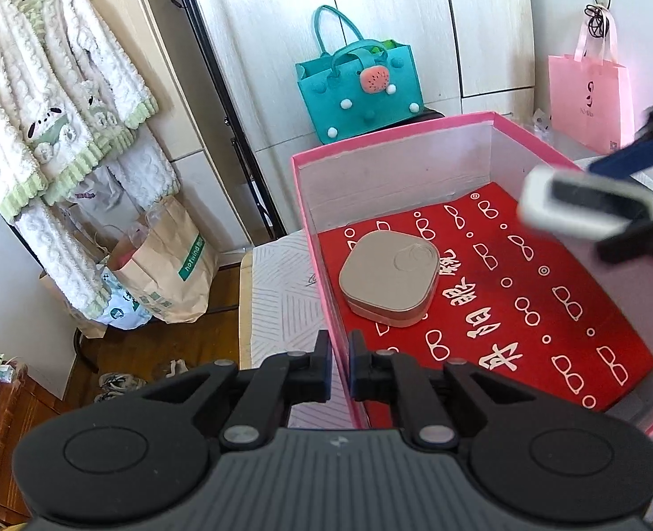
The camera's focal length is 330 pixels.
1. Please compare the spot at column 451, row 121 and the spot at column 65, row 346 and say which is nearer to the camera.
(1) the spot at column 65, row 346 (2) the spot at column 451, row 121
2
2. What's the z-distance of the spot at column 84, row 103 from the camera?
(1) 97.1cm (2) 60.8cm
2
3. How far away does the spot at column 577, row 121 sit from the point where this was shot?
(1) 18.6cm (2) 46.0cm (3) 29.2cm (4) 72.3cm
4
